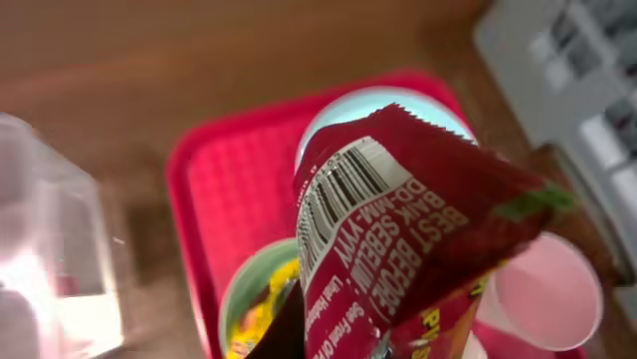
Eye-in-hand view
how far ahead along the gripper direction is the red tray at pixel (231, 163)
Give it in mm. 216mm
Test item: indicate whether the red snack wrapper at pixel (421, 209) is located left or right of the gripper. right
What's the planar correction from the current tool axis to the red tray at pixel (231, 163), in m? left: 0.084m / down: 0.050m
